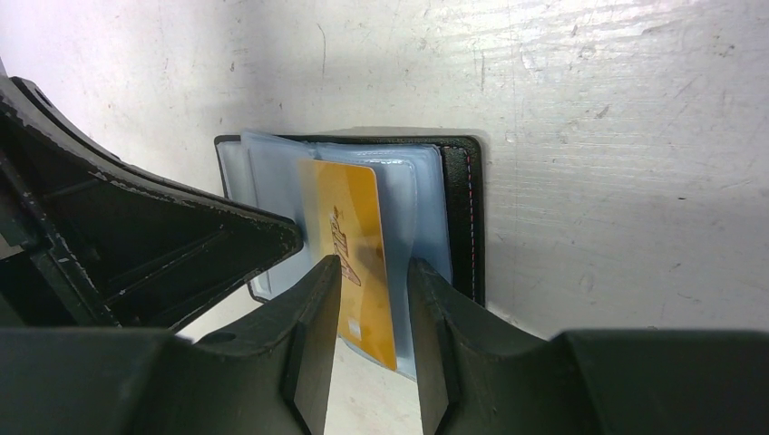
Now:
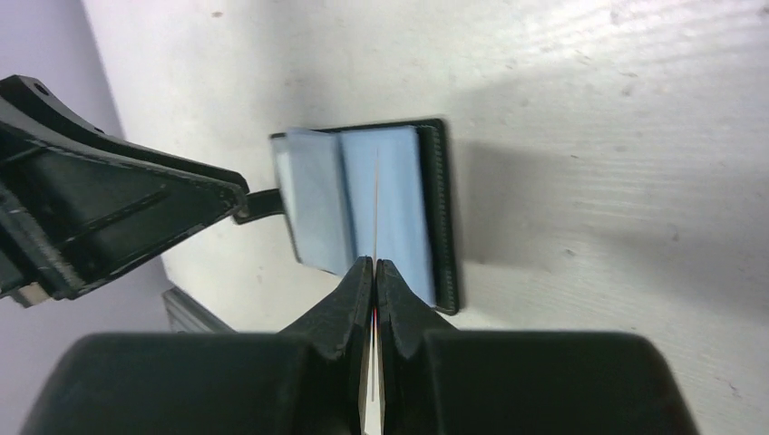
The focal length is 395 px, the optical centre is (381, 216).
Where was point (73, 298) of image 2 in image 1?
moved
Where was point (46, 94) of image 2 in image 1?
moved
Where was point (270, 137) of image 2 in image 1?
[215, 139]
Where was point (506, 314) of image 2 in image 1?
hidden
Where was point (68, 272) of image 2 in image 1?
moved
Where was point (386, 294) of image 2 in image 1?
on the gripper
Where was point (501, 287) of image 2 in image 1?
hidden
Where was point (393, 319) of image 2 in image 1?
on the gripper
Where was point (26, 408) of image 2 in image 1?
out of view
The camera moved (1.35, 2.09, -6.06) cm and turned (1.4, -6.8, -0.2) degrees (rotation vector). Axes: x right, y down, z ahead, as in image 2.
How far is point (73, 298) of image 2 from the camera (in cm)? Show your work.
Same point in image 1: it moved, so can't triangulate
Depth ≈ 17.2 cm
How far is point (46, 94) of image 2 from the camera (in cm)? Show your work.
Same point in image 1: it moved, so can't triangulate
Depth ≈ 20.2 cm
